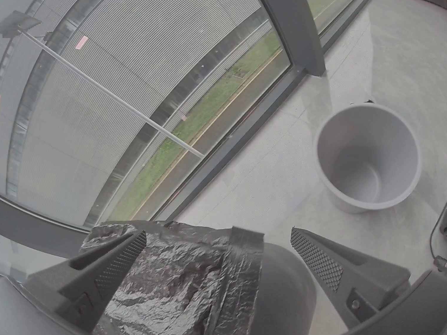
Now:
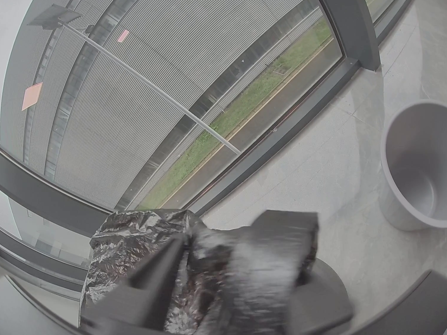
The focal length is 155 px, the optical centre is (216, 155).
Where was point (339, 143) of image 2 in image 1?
[287, 144]
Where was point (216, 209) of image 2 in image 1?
[184, 215]
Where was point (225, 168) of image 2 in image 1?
[188, 175]
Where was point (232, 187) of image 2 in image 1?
[196, 192]
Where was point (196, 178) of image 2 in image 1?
[161, 187]
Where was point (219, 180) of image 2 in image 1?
[184, 187]
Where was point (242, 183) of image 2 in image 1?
[205, 187]
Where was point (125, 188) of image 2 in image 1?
[94, 204]
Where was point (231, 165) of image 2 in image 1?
[193, 172]
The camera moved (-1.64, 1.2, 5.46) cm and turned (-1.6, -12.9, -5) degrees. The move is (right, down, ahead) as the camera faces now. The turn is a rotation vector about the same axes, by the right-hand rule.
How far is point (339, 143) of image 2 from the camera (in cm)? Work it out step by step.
Match in image 1: (287, 144)
Lens distortion: too large to triangulate
Depth by eye ≈ 45.2 cm
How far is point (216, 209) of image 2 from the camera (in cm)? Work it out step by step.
Match in image 1: (184, 215)
Lens distortion: small
Corrected for the turn = (184, 215) rotated by (1.6, 12.9, 5) degrees = (215, 207)
Parallax in y = 207 - 209 = -2 px, too small to triangulate
Depth by eye ≈ 72.4 cm
